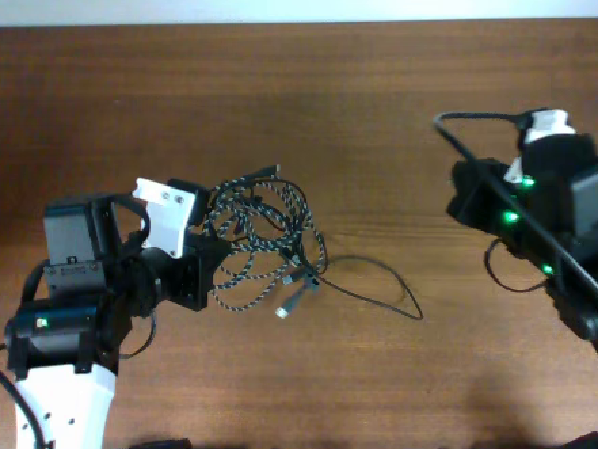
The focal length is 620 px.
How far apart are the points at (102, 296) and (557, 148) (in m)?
0.39
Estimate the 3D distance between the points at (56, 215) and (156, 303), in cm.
14.0
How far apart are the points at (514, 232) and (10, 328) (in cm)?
43.6
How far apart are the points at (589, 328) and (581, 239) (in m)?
0.07
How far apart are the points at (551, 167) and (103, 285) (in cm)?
38.3
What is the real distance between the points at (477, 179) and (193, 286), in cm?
30.2
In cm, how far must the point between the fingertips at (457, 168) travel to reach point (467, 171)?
2.1
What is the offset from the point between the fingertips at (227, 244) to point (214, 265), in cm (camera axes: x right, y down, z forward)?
-0.9, 2.2, -2.7
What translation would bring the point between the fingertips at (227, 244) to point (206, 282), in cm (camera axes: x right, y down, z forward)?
-1.4, 4.0, -4.7
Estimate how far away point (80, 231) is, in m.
0.53
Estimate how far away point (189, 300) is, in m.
0.64
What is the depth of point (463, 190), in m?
0.65
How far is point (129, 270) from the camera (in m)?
0.59
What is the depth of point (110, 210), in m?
0.56
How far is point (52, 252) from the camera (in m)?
0.53
